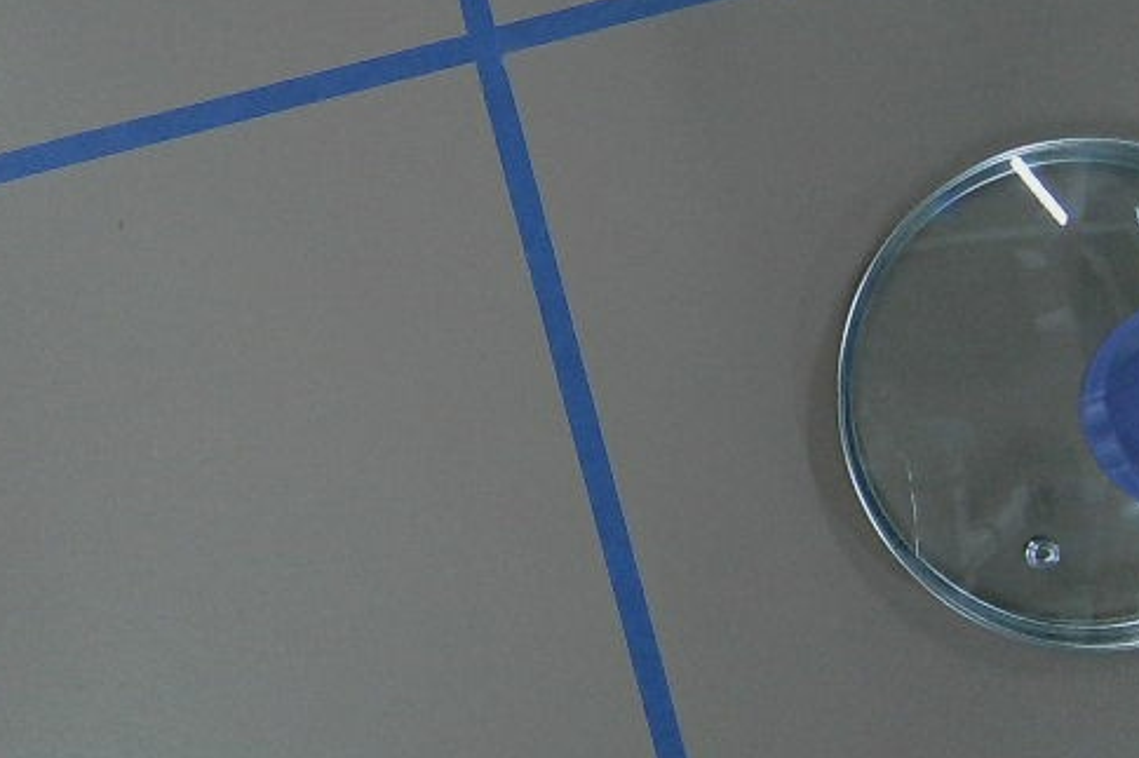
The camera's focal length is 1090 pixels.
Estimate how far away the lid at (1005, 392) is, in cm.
37.5
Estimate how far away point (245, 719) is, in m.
0.379
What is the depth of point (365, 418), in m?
0.381
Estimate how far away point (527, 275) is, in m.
0.382
